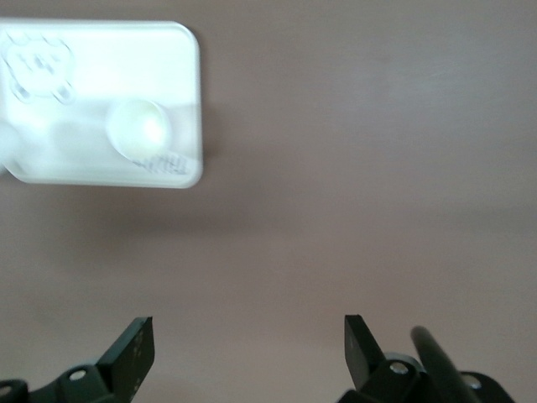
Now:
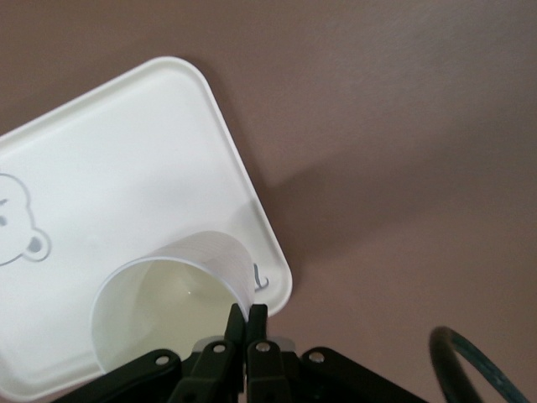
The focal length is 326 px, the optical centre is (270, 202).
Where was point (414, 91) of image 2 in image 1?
[302, 102]
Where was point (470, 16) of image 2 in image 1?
[342, 77]
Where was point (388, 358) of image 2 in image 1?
[236, 243]
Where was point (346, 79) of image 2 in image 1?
[271, 80]
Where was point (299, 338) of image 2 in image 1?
[192, 211]
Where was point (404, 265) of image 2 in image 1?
[263, 193]
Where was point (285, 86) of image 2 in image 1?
[239, 69]
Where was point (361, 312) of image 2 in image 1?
[231, 210]
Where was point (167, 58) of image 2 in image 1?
[182, 25]
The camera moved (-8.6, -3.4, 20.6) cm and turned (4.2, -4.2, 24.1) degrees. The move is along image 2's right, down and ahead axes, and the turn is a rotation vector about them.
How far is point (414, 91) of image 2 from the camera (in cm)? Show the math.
Same point in image 1: (302, 102)
Lens distortion: small
Without the rotation = (302, 102) rotated by (-4.2, 4.2, -24.1) degrees = (286, 117)
Disparity in x = 286 - 414 = -128 px
Pixels from centre = 286 - 270 = 16 px
Depth = (focal length × move right - pixels from centre × move ahead) / disparity = (326 × (-8.6) - 16 × 20.6) / (-128) = (-2803.6 - 329.6) / (-128) = -3133.2 / (-128) = 24.5 cm
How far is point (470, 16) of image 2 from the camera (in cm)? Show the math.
Same point in image 1: (342, 77)
Lens distortion: small
Without the rotation = (342, 77) rotated by (-4.2, 4.2, -24.1) degrees = (312, 79)
Disparity in x = 312 - 470 = -158 px
Pixels from centre = 312 - 270 = 42 px
Depth = (focal length × move right - pixels from centre × move ahead) / disparity = (326 × (-8.6) - 42 × 20.6) / (-158) = (-2803.6 - 865.2) / (-158) = -3668.8 / (-158) = 23.2 cm
